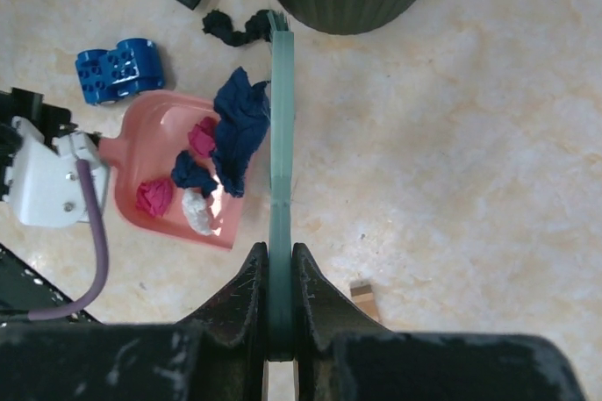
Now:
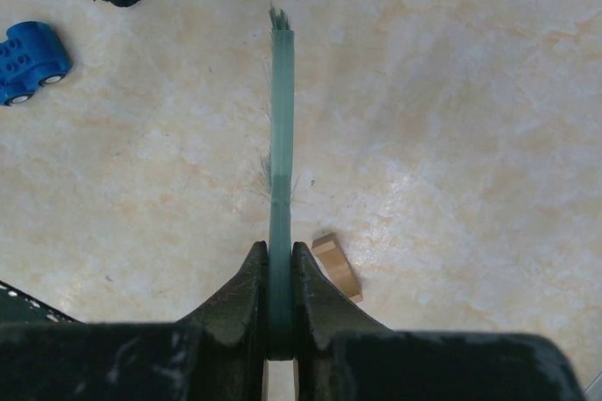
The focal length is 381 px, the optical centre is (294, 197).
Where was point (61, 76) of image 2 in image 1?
[152, 91]
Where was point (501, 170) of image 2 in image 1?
[529, 260]
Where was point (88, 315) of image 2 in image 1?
[110, 316]
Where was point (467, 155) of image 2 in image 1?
[503, 241]
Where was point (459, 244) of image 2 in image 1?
[480, 317]
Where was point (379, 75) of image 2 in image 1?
[442, 157]
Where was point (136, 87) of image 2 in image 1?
hidden
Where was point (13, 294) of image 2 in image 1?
[39, 282]
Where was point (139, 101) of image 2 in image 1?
hidden
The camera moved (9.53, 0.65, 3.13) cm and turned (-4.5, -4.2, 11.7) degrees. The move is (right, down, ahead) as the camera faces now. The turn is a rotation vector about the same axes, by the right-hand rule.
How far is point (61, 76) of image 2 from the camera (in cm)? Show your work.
Match in image 1: (152, 91)
Lens distortion: small
Without the rotation = (152, 91) rotated by (4.5, 4.2, -11.7) degrees = (159, 90)
Parallax in x = 159 - 61 = 98 px
Pixels from centre = 159 - 294 = -135 px
Depth = (focal length * move right - pixels from centre * move ahead) / parallax = (381 * 9.53 - (-135) * 3.13) / 98 = (3630.93 - (-422.55)) / 98 = 4053.48 / 98 = 41.4 cm
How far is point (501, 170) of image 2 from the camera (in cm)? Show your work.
Match in image 1: (529, 260)
Lens distortion: small
Without the rotation = (529, 260) rotated by (4.5, 4.2, -11.7) degrees = (573, 178)
Parallax in x = 573 - 501 = 72 px
Pixels from centre = 573 - 294 = 279 px
Depth = (focal length * move right - pixels from centre * move ahead) / parallax = (381 * 9.53 - 279 * 3.13) / 72 = (3630.93 - 873.27) / 72 = 2757.66 / 72 = 38.3 cm
